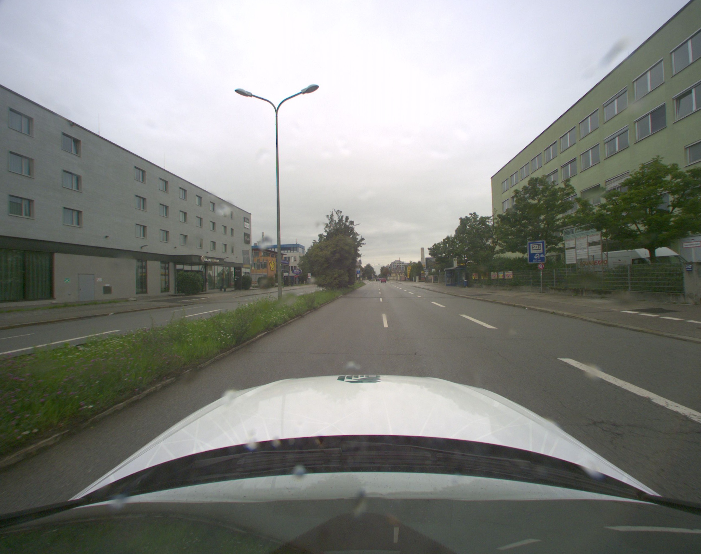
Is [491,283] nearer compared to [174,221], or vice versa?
[491,283]

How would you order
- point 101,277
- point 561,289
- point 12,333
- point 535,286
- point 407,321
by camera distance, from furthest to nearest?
1. point 101,277
2. point 535,286
3. point 561,289
4. point 12,333
5. point 407,321

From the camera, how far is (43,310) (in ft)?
52.7

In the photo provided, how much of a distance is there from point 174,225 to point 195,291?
1035 cm

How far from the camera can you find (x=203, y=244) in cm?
3951

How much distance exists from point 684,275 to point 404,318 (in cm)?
1153

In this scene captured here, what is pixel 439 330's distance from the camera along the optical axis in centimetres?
768

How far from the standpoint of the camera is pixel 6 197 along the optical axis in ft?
60.6

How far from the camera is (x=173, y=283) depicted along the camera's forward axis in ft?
110

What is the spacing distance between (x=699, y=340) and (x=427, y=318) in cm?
662

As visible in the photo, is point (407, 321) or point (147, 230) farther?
point (147, 230)

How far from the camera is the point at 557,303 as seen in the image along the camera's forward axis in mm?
13428

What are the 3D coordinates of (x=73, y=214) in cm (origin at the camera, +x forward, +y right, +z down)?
(2286, -2453, -526)

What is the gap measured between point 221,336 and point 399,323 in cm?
555

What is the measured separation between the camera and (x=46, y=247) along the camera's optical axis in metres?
20.7

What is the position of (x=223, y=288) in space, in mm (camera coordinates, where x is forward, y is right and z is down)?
(44380, -22366, 2150)

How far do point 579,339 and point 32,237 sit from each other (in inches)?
1303

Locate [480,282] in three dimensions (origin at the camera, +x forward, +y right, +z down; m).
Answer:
(30.61, 14.55, 0.83)

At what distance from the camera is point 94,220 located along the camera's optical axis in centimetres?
2439

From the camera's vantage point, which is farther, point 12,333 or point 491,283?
point 491,283

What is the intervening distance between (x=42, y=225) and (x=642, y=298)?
39027 millimetres

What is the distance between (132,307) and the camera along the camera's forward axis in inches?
727

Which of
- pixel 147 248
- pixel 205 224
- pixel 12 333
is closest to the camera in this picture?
pixel 12 333
